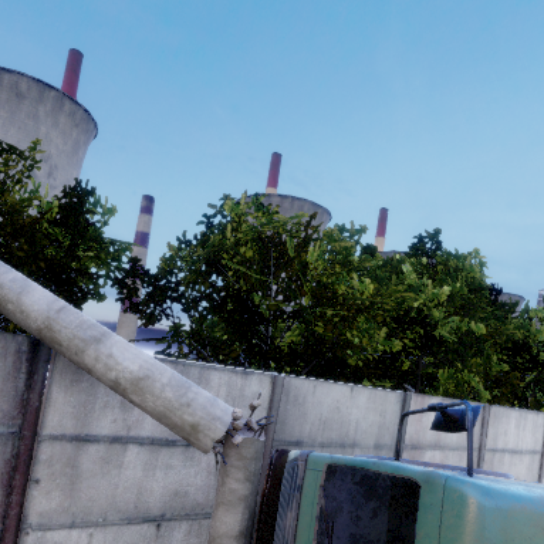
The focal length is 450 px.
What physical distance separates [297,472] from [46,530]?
8.73ft

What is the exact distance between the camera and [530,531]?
2258mm

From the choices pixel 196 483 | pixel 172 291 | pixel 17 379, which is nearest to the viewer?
pixel 17 379

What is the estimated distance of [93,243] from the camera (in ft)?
36.9

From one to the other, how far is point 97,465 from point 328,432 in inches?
135

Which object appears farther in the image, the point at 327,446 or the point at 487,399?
the point at 487,399

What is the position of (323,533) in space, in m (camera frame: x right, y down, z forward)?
(0.37, 1.92, 3.14)

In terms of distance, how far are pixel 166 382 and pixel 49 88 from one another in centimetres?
8549

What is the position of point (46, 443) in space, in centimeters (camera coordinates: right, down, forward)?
(-222, 169, 412)

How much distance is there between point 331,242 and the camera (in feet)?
32.5

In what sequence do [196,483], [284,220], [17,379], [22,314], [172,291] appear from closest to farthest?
[22,314] → [17,379] → [196,483] → [284,220] → [172,291]

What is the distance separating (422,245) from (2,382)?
446 inches

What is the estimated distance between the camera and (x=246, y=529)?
12.6 ft

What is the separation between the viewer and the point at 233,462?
3.96 meters

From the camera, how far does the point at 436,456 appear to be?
27.5 feet

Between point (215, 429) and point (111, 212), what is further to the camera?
point (111, 212)

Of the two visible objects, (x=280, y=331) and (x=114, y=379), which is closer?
(x=114, y=379)

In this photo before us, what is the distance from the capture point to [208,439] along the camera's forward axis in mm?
3944

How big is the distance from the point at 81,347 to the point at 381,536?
2.94m

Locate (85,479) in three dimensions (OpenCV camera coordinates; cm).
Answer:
(-193, 215, 433)

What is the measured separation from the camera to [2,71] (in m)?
72.6

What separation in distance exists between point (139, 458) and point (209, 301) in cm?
467

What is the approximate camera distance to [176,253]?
948 centimetres
